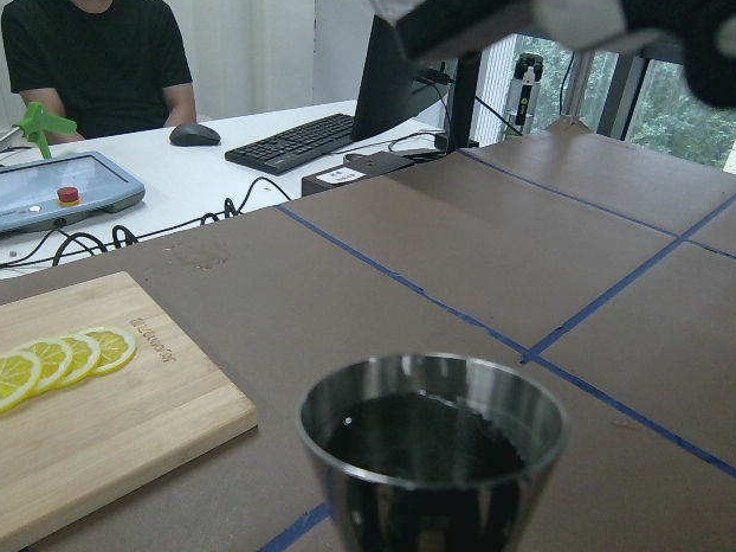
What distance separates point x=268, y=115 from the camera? 146.2 cm.
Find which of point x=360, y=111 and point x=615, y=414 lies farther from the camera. Point x=360, y=111.
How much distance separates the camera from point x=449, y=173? 90.2 cm.
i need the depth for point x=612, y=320 56.7 cm.
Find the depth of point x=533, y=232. 73.3 cm.
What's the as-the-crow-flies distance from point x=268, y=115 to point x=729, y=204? 107.2 cm.
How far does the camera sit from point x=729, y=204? 89.4 cm.
